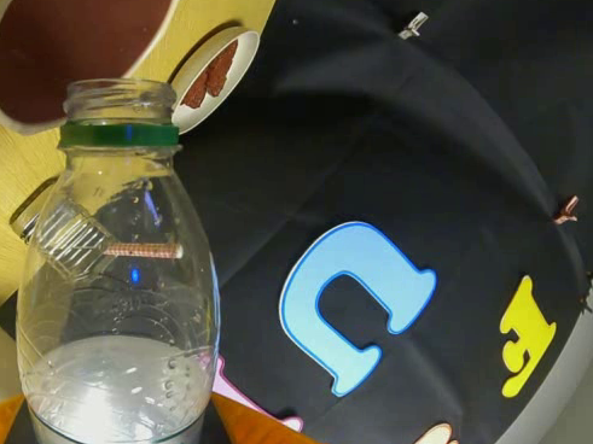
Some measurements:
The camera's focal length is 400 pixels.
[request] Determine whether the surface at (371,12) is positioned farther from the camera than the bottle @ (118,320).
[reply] yes
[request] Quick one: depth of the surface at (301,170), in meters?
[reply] Maybe 0.795 meters.
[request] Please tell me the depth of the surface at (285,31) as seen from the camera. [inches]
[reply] Roughly 34.6 inches.
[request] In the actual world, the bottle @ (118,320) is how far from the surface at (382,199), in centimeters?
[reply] About 80.5 centimeters apart.
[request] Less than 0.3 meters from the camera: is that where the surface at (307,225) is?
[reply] no
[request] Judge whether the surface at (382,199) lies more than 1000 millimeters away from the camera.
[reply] no
